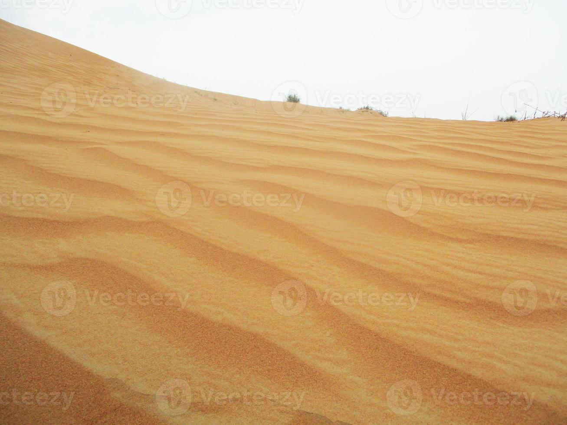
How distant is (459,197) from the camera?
1968 mm

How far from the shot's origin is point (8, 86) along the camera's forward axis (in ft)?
13.4

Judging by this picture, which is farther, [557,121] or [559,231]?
[557,121]

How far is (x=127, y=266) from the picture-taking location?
1271mm

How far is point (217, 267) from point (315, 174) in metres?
1.09

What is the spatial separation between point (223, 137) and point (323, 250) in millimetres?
1743

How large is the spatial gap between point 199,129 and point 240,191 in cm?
139

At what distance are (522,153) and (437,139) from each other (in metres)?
0.65

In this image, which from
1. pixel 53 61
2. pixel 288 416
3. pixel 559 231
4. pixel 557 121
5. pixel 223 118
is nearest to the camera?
pixel 288 416

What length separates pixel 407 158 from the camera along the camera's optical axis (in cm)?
261

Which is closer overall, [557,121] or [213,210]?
[213,210]

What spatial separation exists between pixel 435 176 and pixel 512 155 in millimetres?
908

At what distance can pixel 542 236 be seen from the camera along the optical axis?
1.58 m

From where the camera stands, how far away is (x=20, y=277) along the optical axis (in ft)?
3.85

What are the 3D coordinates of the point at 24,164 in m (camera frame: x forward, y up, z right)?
(2.08, 0.27, -1.46)

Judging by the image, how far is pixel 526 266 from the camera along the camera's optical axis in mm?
1365

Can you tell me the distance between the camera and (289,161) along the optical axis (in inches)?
95.5

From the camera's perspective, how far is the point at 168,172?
2.13 m

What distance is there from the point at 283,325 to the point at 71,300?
2.10 ft

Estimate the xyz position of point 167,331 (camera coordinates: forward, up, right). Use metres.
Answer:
(1.02, -0.33, -0.32)

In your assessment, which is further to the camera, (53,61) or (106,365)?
(53,61)

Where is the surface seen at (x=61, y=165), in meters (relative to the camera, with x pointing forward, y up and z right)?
(2.09, 0.27, -1.26)

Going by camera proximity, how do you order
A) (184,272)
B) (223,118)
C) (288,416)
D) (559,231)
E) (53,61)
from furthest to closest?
(53,61)
(223,118)
(559,231)
(184,272)
(288,416)
